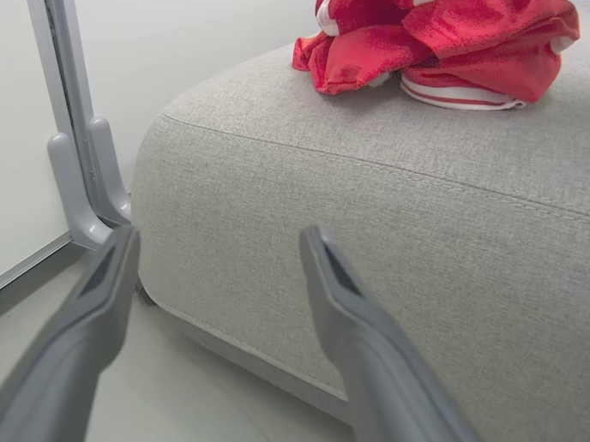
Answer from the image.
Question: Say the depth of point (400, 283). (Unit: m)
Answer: 0.312 m.

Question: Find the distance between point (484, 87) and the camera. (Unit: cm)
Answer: 32.5 cm.

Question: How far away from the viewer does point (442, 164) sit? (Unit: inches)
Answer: 11.8 in.

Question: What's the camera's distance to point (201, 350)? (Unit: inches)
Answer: 22.5 in.

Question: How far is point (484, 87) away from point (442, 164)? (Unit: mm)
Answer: 75 mm.

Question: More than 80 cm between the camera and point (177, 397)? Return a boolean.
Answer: False

